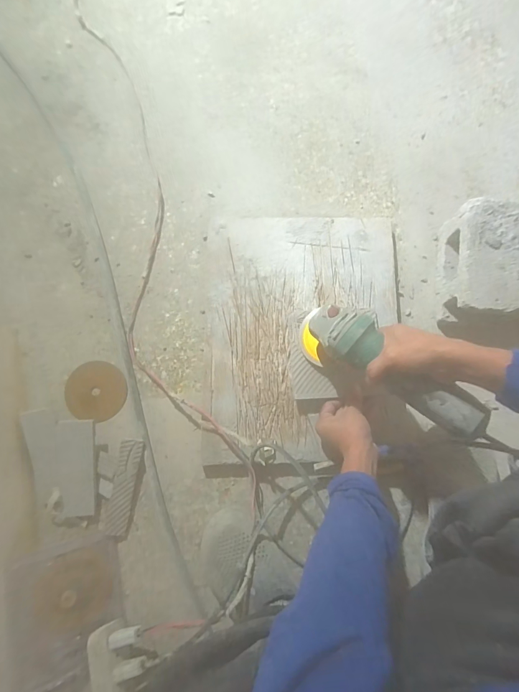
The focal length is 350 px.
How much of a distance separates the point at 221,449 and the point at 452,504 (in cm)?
32.8

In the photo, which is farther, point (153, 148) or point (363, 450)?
point (153, 148)

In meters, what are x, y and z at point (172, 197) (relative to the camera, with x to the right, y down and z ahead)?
(-0.166, -0.283, 0.662)

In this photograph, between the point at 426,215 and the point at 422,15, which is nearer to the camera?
the point at 426,215

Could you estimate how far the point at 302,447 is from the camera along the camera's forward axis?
0.564 m

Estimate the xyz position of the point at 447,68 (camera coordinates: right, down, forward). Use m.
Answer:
(0.394, -0.583, 0.730)

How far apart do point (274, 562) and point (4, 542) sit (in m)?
0.376

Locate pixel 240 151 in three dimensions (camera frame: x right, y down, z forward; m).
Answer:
(-0.037, -0.382, 0.683)

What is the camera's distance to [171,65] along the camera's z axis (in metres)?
0.721

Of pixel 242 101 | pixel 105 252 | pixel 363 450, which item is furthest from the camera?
pixel 242 101

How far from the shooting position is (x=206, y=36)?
2.403ft

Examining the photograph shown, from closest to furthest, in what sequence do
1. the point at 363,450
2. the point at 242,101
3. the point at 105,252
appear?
the point at 363,450
the point at 105,252
the point at 242,101

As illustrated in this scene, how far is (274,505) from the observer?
1.779ft

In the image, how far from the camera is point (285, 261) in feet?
2.026

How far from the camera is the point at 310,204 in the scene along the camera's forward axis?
66.5cm

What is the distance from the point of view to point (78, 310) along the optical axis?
24.47 inches

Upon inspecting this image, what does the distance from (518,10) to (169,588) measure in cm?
134.9

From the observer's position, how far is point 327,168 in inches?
26.82

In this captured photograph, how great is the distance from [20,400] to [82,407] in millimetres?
93

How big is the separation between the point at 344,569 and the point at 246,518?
0.244 metres

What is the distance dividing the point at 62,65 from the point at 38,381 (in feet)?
2.130

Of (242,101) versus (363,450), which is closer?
(363,450)

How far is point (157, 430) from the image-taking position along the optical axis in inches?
23.12
